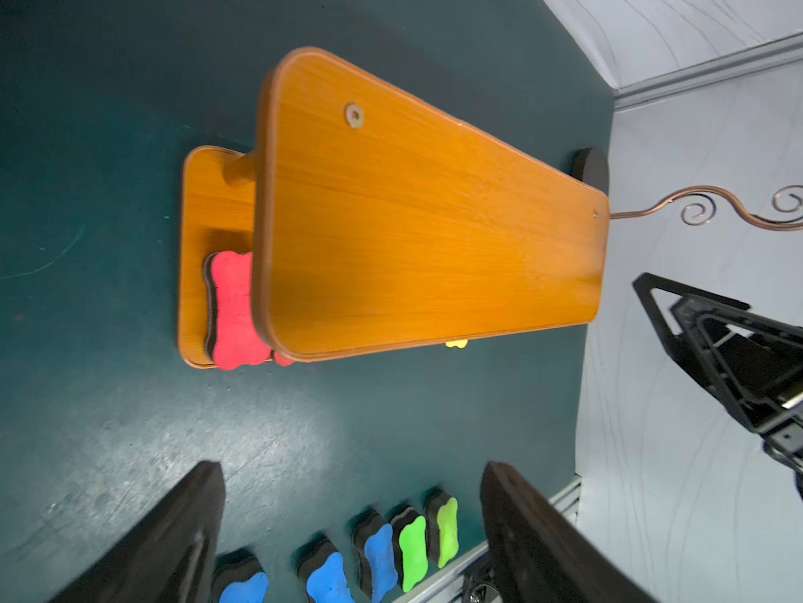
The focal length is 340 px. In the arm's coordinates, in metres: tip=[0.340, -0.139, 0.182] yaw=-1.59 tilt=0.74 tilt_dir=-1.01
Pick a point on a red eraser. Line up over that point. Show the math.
Red eraser: at (234, 307)
Where the gripper would land: (212, 362)
Gap right in the picture ≈ 0.014 m
Gap up in the picture ≈ 0.031 m
Picture right, in the arm's axes = (cos(yaw), sin(yaw)) = (cos(-1.59), sin(-1.59)) = (-0.019, -1.000)
Picture up, in the arm's axes = (-sin(yaw), cos(yaw)) = (1.000, -0.019)
Move = gap right × picture right + gap up × picture up = 0.014 × (-0.019, -1.000) + 0.031 × (1.000, -0.019) = (0.031, -0.015) m
New position = tip + move = (0.340, -0.139) + (0.031, -0.015) = (0.371, -0.154) m
Distance to move = √(0.031² + (-0.015)²) = 0.034 m
Lined up already (within 0.02 m)? 0.034 ≥ 0.02, so no
